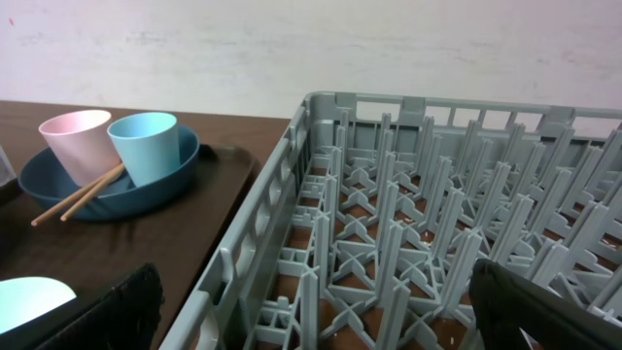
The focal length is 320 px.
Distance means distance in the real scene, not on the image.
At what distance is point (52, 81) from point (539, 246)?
886 millimetres

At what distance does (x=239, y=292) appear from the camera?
21.1 cm

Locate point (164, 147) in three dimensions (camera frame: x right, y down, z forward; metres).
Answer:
(-0.166, -0.031, 0.364)

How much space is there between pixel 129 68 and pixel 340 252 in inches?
22.46

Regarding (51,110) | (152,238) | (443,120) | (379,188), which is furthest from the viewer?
(51,110)

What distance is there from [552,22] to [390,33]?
0.789 ft

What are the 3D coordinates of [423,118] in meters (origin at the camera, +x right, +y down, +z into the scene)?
(0.163, -0.079, 0.447)

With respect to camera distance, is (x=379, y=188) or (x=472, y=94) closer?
(x=379, y=188)

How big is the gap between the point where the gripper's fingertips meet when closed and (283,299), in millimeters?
176

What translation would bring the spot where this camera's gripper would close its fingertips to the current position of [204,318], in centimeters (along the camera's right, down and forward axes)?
(-5.3, 3.9, 6.6)

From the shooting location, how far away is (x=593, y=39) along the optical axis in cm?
47.8

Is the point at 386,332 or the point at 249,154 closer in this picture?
the point at 386,332

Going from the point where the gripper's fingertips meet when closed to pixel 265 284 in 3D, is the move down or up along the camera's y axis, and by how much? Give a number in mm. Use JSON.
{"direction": "down", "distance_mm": 56}

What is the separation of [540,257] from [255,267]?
0.717 feet

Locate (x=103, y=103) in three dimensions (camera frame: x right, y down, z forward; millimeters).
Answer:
(-435, -149, 665)

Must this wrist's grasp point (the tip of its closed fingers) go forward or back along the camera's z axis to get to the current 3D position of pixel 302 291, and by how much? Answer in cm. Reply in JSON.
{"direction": "forward", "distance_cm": 9.7}

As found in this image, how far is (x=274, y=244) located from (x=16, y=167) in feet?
1.44

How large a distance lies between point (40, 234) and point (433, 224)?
16.81 inches

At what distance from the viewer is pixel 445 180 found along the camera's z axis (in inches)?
12.81

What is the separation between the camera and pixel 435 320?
0.25 m

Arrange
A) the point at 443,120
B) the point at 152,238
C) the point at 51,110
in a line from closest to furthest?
the point at 152,238 → the point at 443,120 → the point at 51,110

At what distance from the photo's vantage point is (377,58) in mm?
538

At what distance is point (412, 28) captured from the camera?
0.51 metres

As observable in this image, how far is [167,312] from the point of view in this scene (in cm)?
26.0

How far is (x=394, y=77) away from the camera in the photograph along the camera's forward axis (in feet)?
1.80

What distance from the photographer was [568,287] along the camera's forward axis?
10.70 inches

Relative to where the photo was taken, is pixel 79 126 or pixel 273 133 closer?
pixel 79 126
